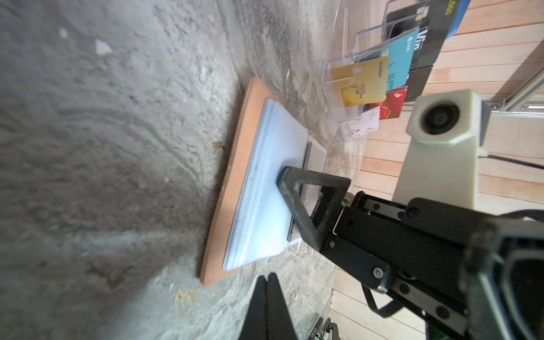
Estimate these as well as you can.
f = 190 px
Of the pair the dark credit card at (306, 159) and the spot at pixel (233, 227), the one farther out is the dark credit card at (306, 159).
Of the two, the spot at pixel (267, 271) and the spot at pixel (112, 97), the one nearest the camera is the spot at pixel (112, 97).
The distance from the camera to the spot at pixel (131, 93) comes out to 2.4 inches.
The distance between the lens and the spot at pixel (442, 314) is 4.3 inches.
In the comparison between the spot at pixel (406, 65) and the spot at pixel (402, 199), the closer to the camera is the spot at pixel (402, 199).
